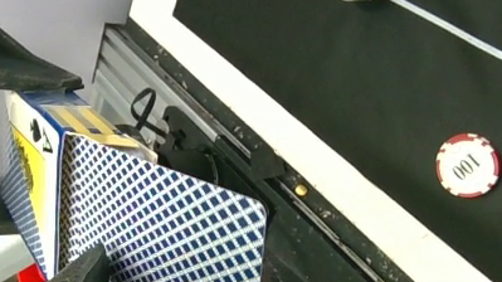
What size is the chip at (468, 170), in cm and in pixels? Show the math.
True size ≈ 4.2 cm
Endpoints: (468, 134), (468, 198)
Apparent size = 198 - 134 = 64 px
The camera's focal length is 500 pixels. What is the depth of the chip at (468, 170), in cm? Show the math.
Distance = focal length * true size / apparent size = 500 * 4.2 / 64 = 32.8 cm
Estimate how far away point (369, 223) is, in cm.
39.5
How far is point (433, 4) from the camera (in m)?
0.34
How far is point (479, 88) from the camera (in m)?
0.32
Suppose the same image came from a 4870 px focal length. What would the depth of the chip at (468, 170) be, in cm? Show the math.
Distance = focal length * true size / apparent size = 4870 * 4.2 / 64 = 319.6 cm
